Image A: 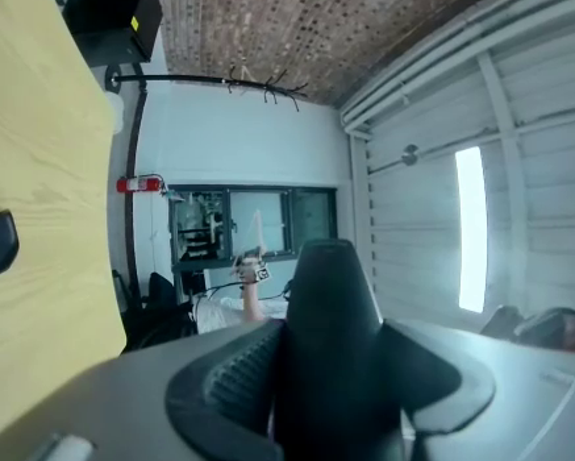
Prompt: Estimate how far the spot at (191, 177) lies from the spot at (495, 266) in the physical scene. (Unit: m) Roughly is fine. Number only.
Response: 3.0

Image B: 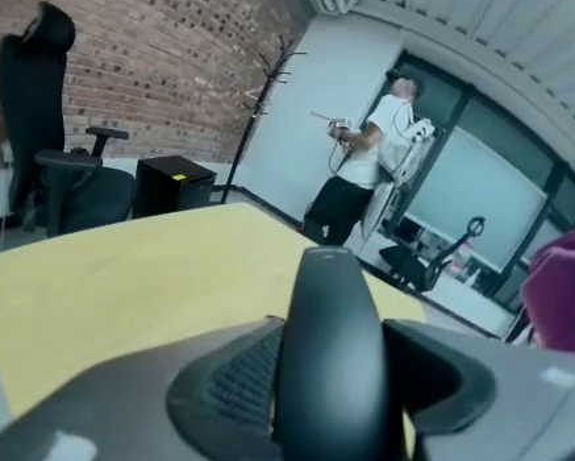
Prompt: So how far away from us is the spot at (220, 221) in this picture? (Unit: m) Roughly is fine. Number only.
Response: 0.5

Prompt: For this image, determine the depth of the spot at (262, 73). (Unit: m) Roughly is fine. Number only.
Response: 1.9

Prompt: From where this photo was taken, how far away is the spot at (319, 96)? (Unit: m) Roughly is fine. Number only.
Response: 2.0

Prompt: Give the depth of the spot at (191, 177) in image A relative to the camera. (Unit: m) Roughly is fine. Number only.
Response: 2.1

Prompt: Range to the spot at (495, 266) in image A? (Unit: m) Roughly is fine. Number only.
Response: 1.1

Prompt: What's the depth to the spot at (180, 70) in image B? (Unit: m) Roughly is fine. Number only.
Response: 1.3

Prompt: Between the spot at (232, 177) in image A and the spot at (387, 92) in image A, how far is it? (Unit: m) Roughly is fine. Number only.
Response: 1.9

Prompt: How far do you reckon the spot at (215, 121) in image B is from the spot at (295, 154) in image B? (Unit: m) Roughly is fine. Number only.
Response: 1.0

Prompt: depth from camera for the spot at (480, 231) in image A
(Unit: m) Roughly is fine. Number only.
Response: 0.9

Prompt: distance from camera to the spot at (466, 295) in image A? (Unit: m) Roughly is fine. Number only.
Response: 1.0

